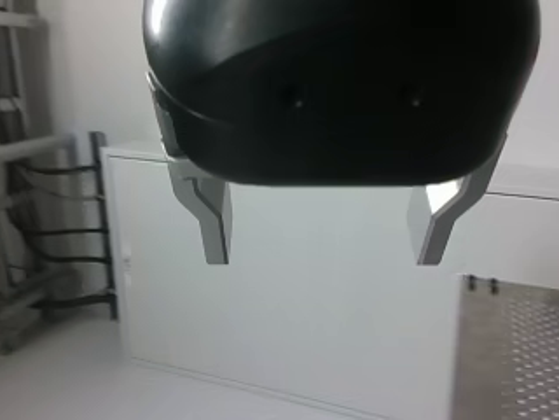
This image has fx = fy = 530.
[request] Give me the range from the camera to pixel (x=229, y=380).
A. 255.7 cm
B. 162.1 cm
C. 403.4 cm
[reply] B.
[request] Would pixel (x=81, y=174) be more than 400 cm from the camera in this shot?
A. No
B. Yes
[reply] A.
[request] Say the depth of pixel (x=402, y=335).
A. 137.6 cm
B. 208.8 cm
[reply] A.
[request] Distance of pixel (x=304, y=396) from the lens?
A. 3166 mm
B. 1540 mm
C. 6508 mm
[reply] B.
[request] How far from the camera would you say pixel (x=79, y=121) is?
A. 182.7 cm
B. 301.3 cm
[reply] A.
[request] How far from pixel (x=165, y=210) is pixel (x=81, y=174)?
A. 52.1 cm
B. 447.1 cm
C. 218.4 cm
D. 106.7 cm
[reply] A.
